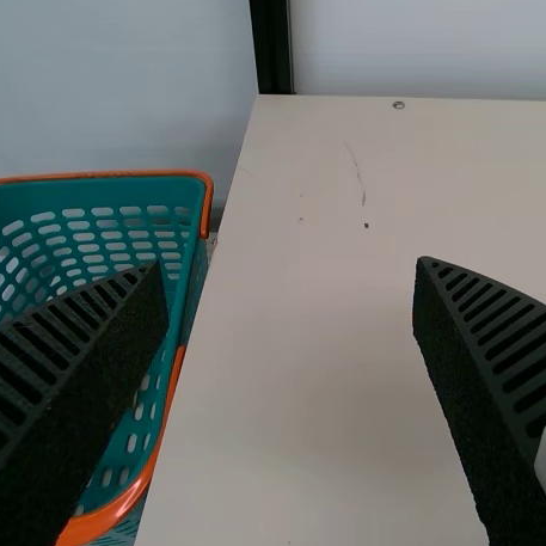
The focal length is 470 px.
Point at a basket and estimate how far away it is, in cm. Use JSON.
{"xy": [23, 240], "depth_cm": 56.3}
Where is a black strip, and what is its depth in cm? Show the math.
Location: (264, 10)
Opposite edges: (254, 41), (289, 39)
Size in the image = √((289 - 254)² + (41 - 39)²) = 35 px
True size ≈ 3.9 cm
Distance = focal length · true size / size in the image = 470 · 3.9 / 35 = 52.4 cm
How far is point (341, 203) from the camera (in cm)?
42.5
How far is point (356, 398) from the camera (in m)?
0.301
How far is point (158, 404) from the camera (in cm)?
32.3
